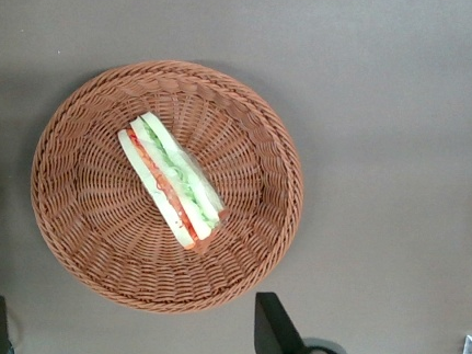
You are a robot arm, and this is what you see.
Which object, the round reddish-brown wicker basket or the sandwich, has more distance to the camera? Answer: the round reddish-brown wicker basket
Looking at the picture, what's the actual width of the round reddish-brown wicker basket (m)? Answer: 0.287 meters
Distance between the sandwich @ <185, 196> and the round reddish-brown wicker basket @ <102, 226> please
[m] Answer: 0.160 meters
